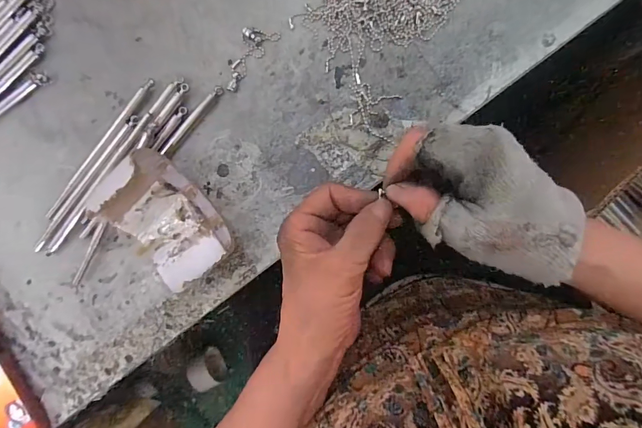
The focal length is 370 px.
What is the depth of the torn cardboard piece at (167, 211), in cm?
26.9
